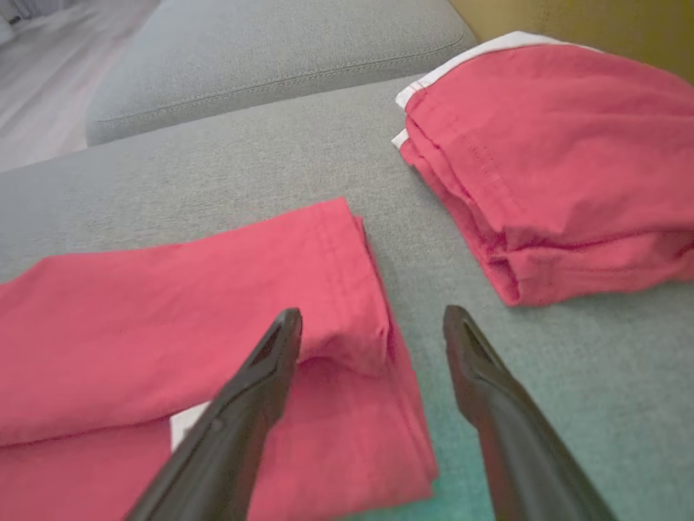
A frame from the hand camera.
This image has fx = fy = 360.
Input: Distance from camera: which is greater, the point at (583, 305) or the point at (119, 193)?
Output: the point at (119, 193)
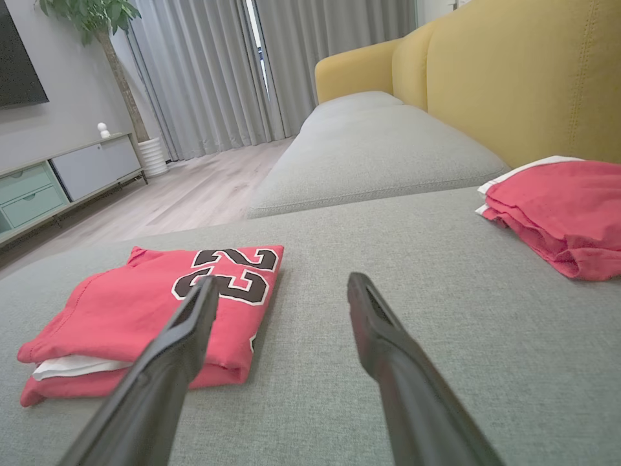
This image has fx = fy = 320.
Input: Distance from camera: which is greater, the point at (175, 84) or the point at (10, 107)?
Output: the point at (175, 84)
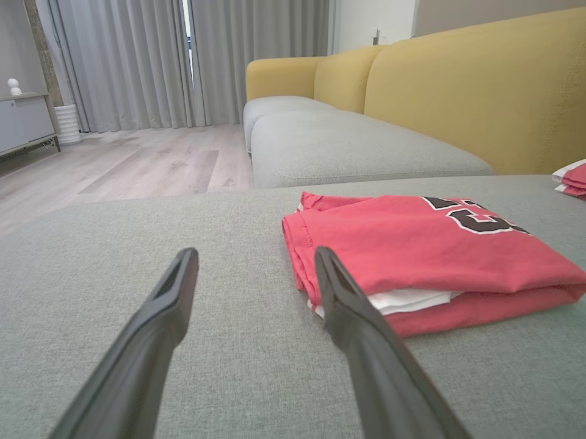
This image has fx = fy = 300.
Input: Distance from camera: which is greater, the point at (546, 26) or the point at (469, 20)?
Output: the point at (469, 20)
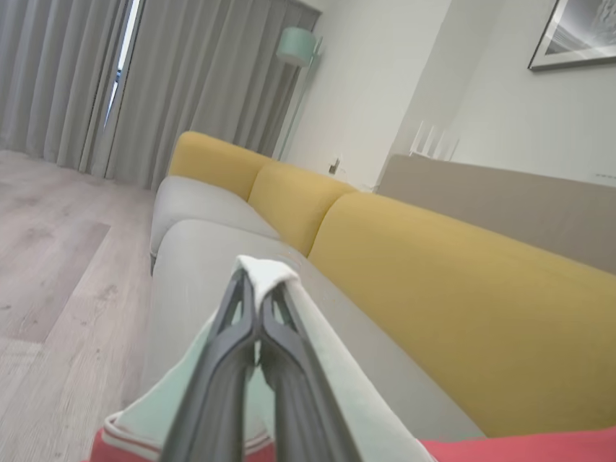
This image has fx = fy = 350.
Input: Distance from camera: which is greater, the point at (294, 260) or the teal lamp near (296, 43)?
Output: the teal lamp near (296, 43)
